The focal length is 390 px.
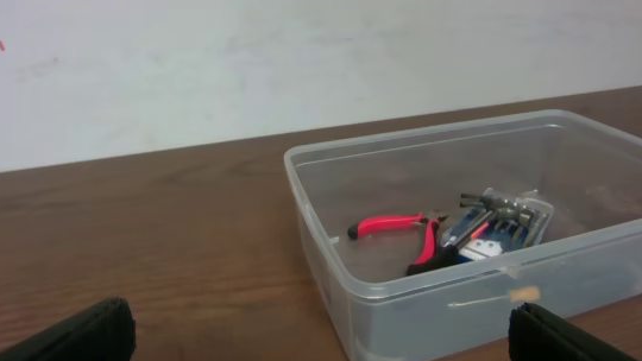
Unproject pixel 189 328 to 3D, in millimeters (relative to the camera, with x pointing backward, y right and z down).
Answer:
(-300, -103, 116)

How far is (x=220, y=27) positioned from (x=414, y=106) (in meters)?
0.335

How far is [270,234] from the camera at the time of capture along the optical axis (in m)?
0.401

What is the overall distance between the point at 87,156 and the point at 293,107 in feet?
1.010

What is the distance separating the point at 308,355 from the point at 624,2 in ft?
2.678

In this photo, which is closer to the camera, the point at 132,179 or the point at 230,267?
the point at 230,267

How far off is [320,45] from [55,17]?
0.338 m

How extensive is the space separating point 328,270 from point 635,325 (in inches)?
9.81

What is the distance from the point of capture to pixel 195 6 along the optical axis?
0.502 meters

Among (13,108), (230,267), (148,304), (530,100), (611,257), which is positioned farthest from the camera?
(530,100)

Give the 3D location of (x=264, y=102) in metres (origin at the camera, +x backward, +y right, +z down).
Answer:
(-0.585, -0.085, -0.117)

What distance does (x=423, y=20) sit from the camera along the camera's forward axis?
1.941 feet

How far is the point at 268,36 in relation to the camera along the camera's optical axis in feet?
1.777

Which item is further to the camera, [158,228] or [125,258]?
[158,228]

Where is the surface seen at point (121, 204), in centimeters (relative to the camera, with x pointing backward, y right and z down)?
(-46.0, -23.8, 2.9)

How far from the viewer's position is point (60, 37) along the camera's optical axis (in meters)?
0.482

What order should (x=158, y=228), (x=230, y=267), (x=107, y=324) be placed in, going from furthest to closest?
(x=158, y=228)
(x=230, y=267)
(x=107, y=324)

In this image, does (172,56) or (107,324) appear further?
(172,56)

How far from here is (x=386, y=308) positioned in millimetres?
209

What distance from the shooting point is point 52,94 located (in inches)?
20.02

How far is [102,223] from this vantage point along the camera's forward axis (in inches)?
16.81

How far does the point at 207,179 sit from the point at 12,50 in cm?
28.4

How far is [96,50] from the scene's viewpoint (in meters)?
0.497
